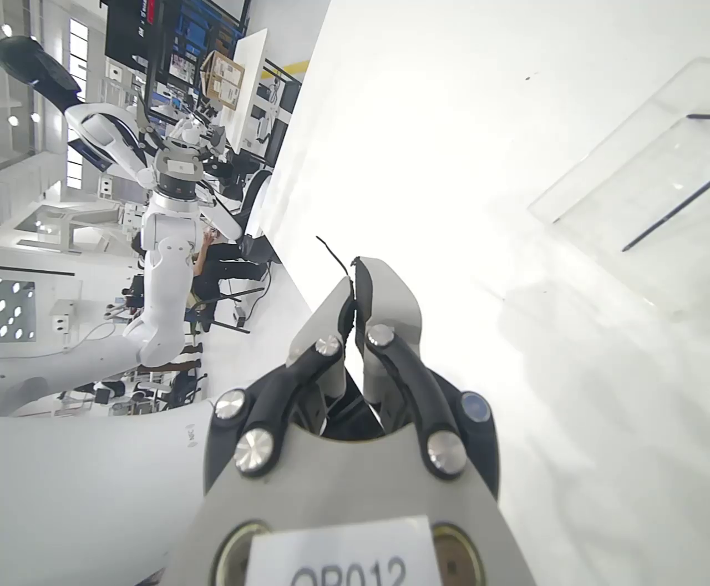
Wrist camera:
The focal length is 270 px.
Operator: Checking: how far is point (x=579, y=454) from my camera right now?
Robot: Around 6.4 in.
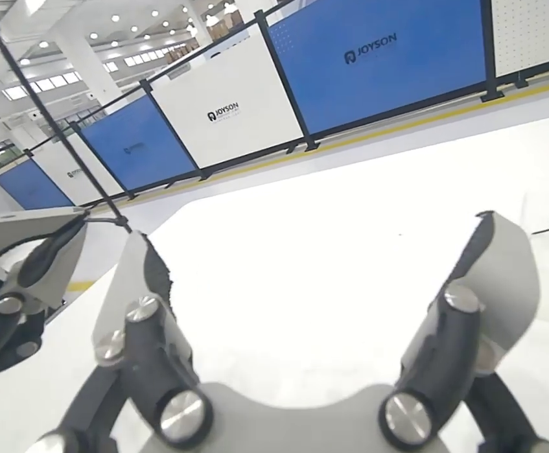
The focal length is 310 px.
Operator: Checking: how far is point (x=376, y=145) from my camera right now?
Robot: Around 78.2 in.
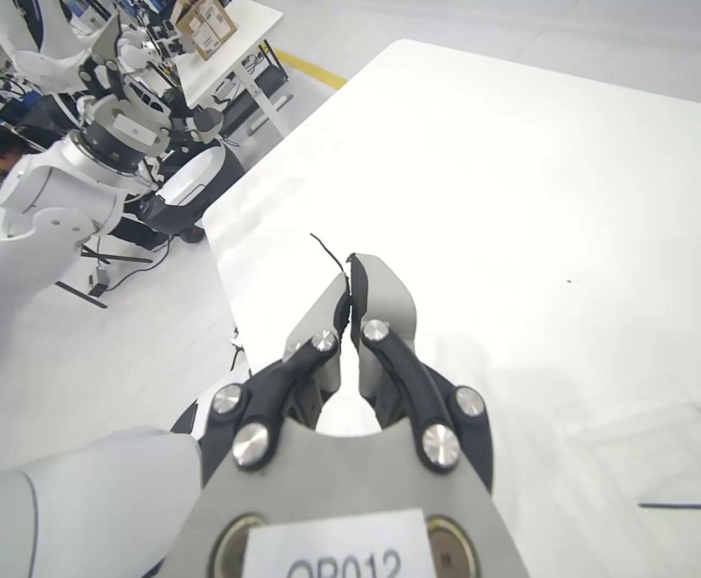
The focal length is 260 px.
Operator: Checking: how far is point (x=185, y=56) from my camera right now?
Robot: Around 59.7 in.
